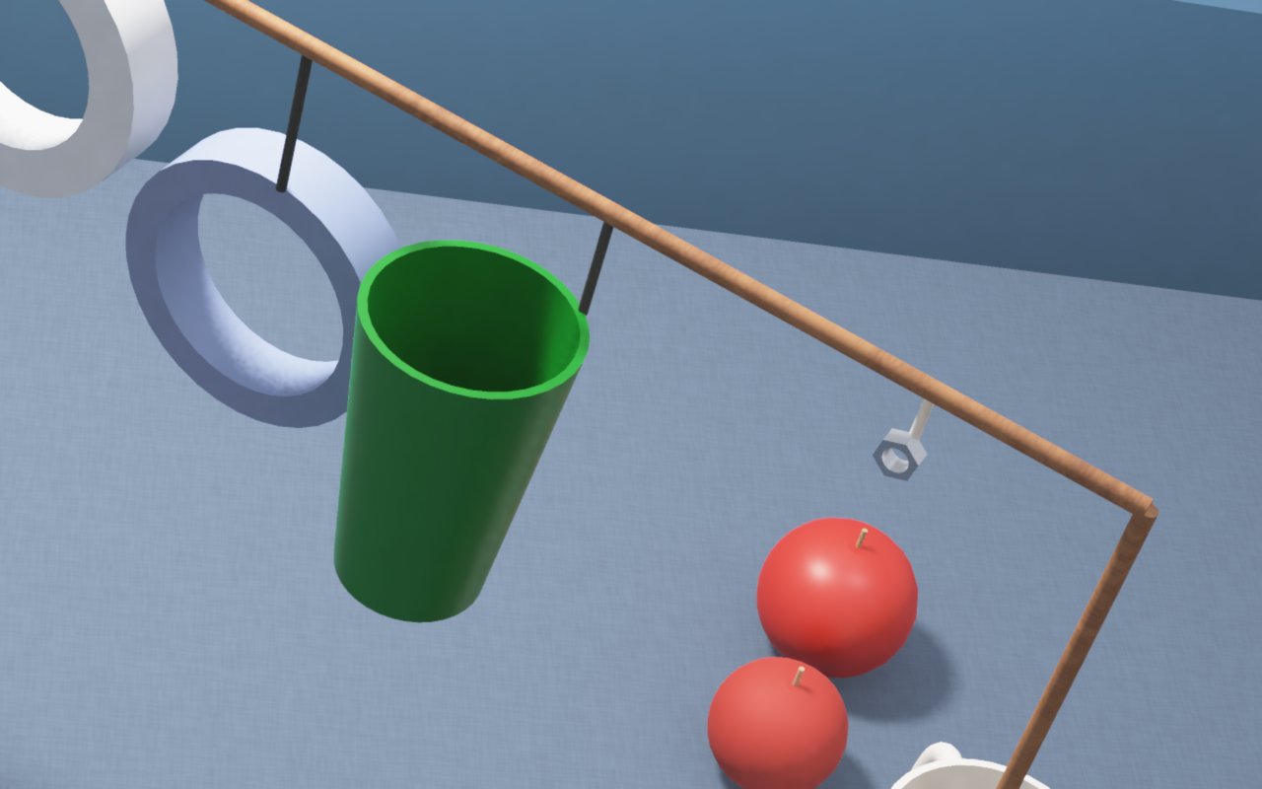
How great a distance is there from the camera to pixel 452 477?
34.11 inches

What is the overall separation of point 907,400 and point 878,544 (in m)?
0.195

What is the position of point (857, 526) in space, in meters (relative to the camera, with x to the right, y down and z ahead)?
(0.101, 0.059, 1.279)

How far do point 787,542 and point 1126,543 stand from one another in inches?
18.24

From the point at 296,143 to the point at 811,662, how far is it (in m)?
0.433

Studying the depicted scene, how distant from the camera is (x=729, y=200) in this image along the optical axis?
1.664 m

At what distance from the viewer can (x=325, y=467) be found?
132.0 cm

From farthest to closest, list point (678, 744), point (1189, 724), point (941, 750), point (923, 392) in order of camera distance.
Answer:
point (1189, 724) > point (678, 744) > point (941, 750) > point (923, 392)

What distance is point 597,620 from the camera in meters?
1.290

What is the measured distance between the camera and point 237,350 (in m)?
0.985

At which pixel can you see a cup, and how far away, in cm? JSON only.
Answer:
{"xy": [440, 439], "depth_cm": 85.4}

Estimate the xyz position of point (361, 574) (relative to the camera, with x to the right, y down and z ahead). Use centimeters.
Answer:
(-8.6, 5.7, 91.1)

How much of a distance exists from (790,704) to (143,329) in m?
0.373

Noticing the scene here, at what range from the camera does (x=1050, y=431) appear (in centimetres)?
146.3

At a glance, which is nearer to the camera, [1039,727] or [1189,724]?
[1039,727]

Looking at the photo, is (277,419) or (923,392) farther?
(277,419)

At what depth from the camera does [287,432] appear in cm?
133.2

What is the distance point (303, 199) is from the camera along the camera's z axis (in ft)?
3.007
